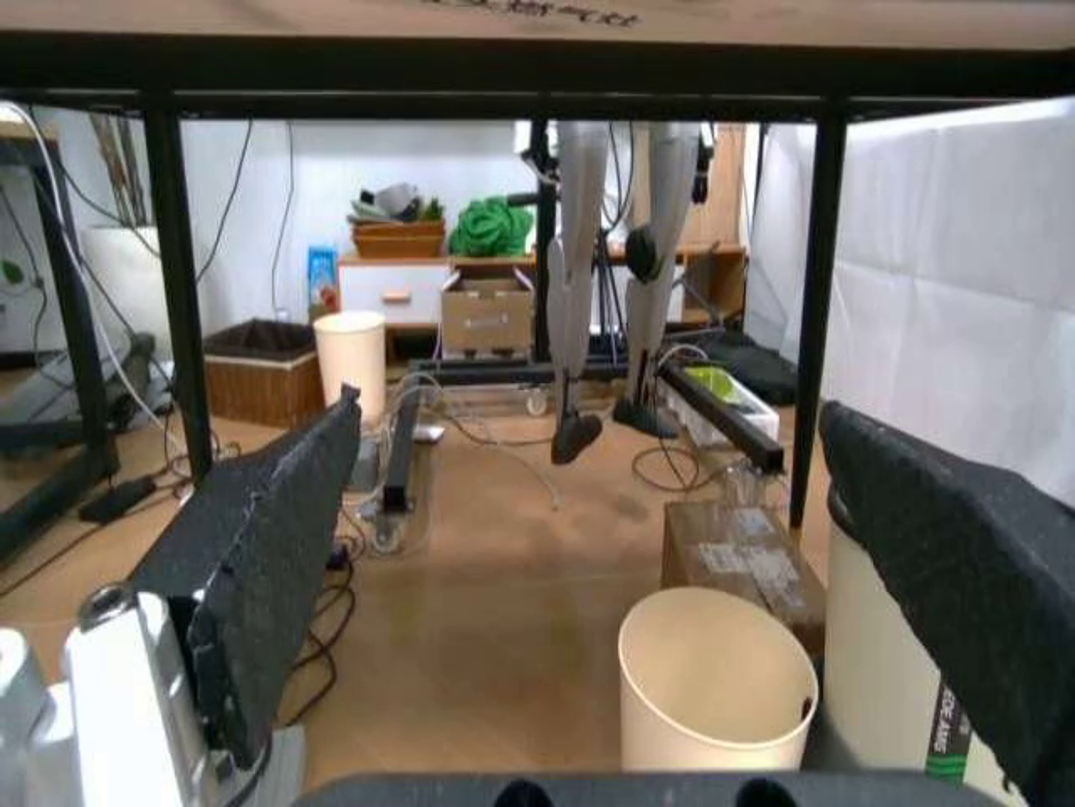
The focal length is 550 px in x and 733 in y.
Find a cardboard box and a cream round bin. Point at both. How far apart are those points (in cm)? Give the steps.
Cardboard box: pixel (487, 311), depth ≈ 213.4 cm
Cream round bin: pixel (718, 681), depth ≈ 73.6 cm
Difference across the image ≈ 70.6 cm
Depth difference = 213.4 - 73.6 = 139.8 cm
Total distance = √(difference across the image² + depth difference²) = √(70.6² + 139.8²) = 156.6 cm
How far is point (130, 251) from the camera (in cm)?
200.3
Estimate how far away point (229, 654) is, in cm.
7.2
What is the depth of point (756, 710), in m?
0.696
